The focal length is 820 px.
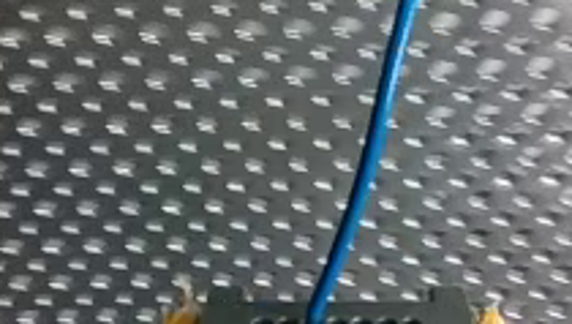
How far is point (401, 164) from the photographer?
36.3 cm

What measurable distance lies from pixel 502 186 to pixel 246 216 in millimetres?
117

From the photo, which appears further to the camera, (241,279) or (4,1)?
(241,279)

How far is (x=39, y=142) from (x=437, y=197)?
0.18 metres

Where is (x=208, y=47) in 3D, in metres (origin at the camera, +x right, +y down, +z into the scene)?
(-0.032, -0.048, 0.349)

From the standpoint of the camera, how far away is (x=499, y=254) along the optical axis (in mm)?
377

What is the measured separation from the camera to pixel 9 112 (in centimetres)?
37.0

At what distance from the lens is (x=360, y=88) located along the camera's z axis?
0.35m

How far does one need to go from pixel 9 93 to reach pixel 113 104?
1.77 inches

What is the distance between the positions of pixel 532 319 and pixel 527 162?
8.3cm

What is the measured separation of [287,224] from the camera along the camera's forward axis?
1.252ft

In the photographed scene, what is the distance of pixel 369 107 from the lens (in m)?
0.35

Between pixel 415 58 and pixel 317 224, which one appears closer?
pixel 415 58

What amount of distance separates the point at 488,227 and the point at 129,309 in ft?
0.59

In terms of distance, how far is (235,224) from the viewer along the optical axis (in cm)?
38.3

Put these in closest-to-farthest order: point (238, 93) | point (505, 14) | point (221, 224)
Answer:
point (505, 14)
point (238, 93)
point (221, 224)

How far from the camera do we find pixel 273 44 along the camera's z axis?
34.6 centimetres

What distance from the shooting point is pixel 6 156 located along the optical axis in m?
0.38

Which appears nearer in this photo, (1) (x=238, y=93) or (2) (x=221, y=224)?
(1) (x=238, y=93)

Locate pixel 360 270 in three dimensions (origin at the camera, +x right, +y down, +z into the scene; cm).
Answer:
(3.5, 5.2, 38.4)

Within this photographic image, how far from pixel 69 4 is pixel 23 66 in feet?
0.12

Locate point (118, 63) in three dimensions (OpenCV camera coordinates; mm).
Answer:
(-71, -41, 356)

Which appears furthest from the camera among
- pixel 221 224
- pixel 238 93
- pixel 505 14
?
pixel 221 224
